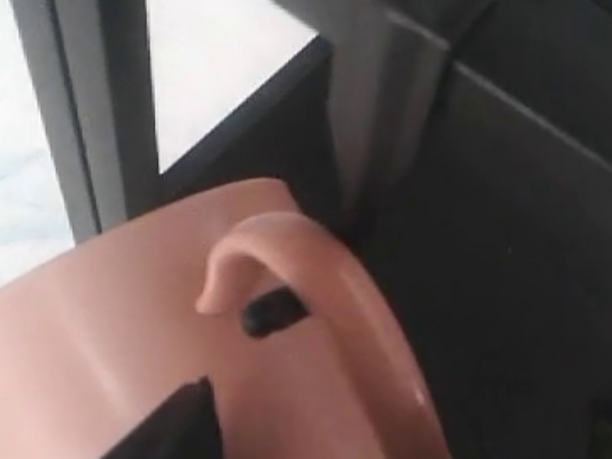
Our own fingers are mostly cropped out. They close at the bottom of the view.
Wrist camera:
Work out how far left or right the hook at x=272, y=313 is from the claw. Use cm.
1.9 cm to the left
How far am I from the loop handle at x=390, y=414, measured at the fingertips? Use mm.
About 9 mm
